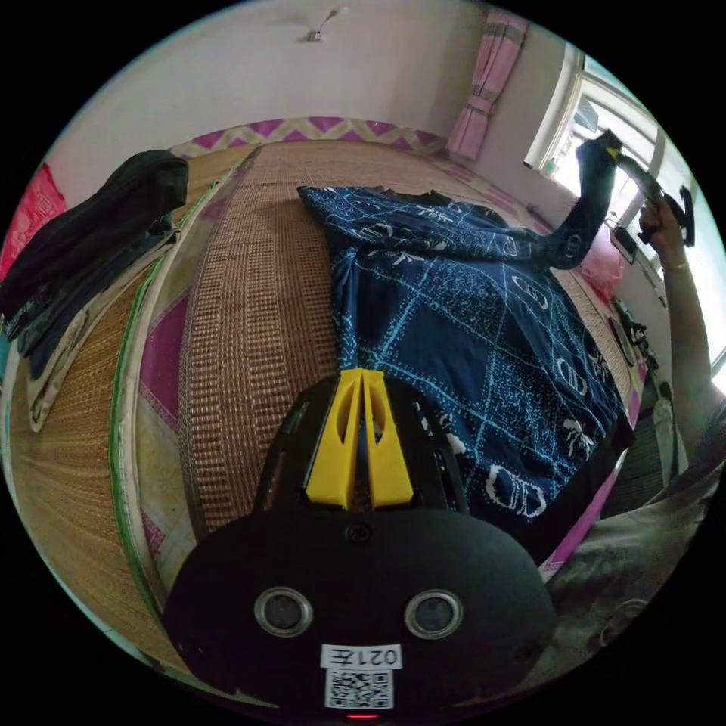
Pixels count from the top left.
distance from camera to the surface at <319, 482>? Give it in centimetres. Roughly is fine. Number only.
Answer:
6
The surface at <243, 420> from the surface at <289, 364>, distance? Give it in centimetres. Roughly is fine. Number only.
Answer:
6
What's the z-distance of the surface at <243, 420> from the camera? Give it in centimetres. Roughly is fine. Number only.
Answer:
15
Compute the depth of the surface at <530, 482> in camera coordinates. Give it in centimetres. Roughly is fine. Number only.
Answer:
16
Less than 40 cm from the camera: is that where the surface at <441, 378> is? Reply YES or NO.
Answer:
YES
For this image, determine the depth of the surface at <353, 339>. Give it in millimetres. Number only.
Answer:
194
